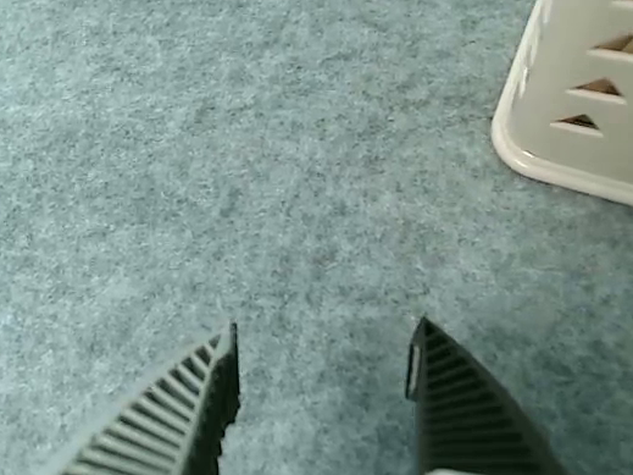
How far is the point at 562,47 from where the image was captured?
4.77 inches

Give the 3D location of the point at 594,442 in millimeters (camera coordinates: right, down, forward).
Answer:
(68, 50, 140)

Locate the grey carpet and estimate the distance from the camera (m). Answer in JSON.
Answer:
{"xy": [151, 131], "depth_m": 0.184}

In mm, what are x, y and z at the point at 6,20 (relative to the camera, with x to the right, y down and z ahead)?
(-119, -83, 207)

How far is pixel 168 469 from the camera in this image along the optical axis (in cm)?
8.4

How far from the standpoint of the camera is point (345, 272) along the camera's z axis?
0.161 m

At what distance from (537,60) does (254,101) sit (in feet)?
0.292

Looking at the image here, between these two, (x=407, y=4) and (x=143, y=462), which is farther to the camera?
(x=407, y=4)

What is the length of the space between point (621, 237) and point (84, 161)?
16.4 centimetres

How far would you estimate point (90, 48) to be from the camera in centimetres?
19.8

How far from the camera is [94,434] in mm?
90

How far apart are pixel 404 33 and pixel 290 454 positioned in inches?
5.31

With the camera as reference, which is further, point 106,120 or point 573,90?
point 106,120

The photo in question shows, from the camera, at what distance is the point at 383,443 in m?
0.145

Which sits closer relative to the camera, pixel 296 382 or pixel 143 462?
pixel 143 462

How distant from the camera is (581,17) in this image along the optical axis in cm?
11.2

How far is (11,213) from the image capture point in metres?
0.180

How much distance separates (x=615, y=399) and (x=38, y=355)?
0.523 feet
